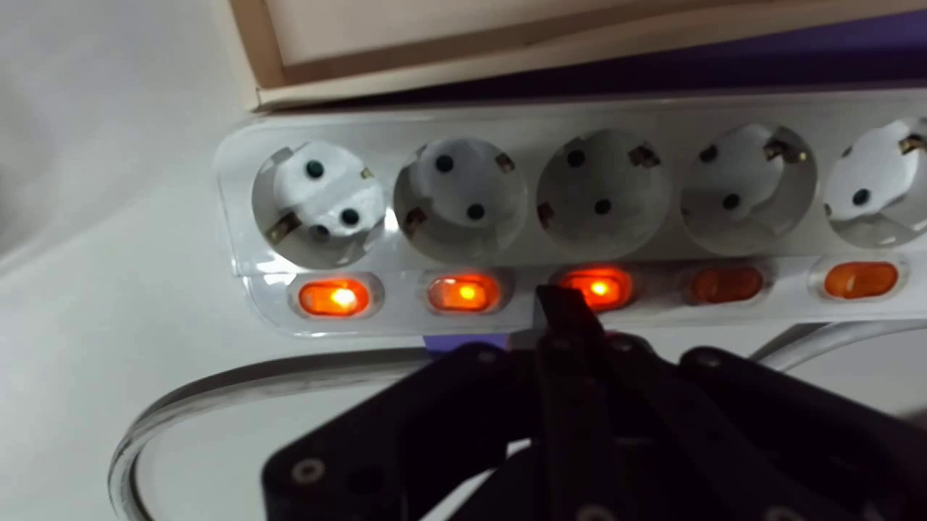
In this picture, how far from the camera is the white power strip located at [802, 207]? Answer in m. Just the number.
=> 0.160
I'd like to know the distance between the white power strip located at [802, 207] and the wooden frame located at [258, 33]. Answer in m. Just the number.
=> 0.174
